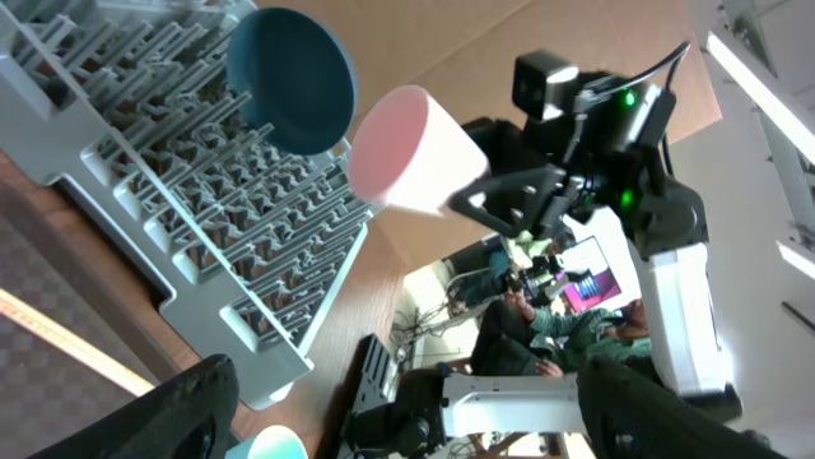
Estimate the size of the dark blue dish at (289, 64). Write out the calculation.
Real size ≈ 20.0 cm
Edge pixels: (233, 31), (348, 127)
Apparent size = √((348 - 233)² + (127 - 31)²) = 150 px
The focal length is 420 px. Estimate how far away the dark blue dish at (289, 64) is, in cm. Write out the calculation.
Depth = focal length × real size / apparent size = 420 × 20.0 / 150 = 56.0 cm
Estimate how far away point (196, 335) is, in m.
0.435
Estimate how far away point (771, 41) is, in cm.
277.6
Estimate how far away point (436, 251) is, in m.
1.094
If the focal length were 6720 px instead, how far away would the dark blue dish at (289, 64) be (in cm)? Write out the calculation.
Depth = focal length × real size / apparent size = 6720 × 20.0 / 150 = 896.0 cm
